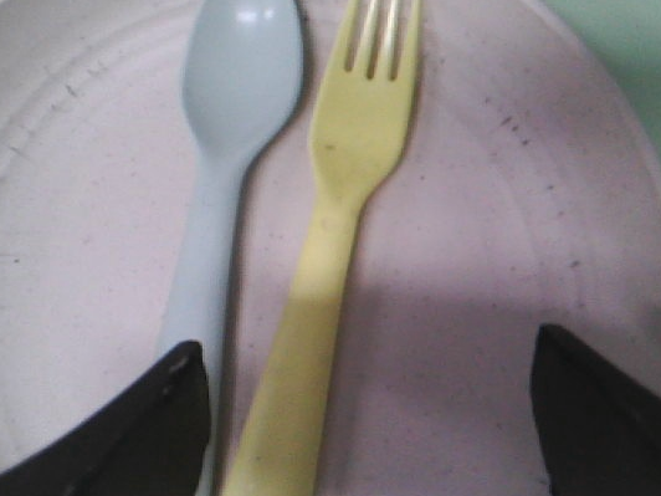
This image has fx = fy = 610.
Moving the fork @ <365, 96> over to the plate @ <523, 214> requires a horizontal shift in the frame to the right.
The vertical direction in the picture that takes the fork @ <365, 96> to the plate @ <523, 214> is down.
